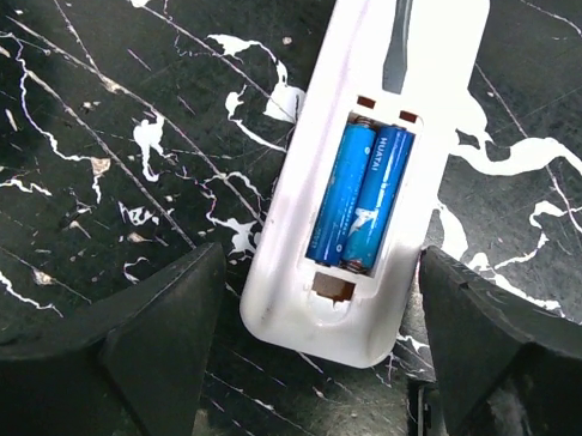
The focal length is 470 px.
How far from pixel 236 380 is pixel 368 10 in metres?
0.125

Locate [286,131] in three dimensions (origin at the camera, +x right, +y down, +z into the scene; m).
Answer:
(-0.001, -0.029, 0.158)

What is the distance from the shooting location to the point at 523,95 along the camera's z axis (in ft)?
0.528

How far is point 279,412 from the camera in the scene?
0.512 ft

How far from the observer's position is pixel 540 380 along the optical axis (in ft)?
0.219

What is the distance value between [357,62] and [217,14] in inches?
2.12

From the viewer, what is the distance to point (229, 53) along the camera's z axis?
158mm

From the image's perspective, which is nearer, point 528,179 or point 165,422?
point 165,422

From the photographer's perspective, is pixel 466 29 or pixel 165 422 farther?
pixel 466 29

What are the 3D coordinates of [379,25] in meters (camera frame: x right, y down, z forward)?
(0.027, -0.059, 0.139)

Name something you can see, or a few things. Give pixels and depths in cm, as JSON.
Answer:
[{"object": "screwdriver blade", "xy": [401, 2], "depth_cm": 12.7}, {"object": "white remote control", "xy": [419, 62], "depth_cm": 13.9}]

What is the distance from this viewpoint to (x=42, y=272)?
154mm

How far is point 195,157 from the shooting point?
0.514ft

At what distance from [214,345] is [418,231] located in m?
0.075

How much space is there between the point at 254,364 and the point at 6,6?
143mm

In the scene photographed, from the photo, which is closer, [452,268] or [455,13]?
[452,268]

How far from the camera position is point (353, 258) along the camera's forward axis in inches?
5.39

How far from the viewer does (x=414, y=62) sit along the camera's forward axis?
5.46 inches
